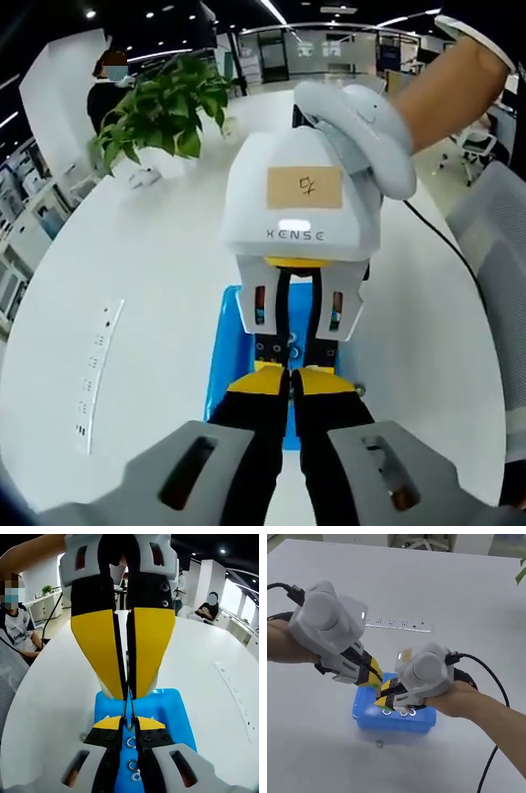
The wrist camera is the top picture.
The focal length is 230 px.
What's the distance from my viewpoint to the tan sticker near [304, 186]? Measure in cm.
about 7 centimetres
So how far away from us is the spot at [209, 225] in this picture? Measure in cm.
about 43 centimetres
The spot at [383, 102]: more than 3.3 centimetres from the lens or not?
yes
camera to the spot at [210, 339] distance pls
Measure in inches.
about 11 inches
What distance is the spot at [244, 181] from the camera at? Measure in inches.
about 3 inches
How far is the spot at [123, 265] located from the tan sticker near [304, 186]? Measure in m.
about 0.45 metres
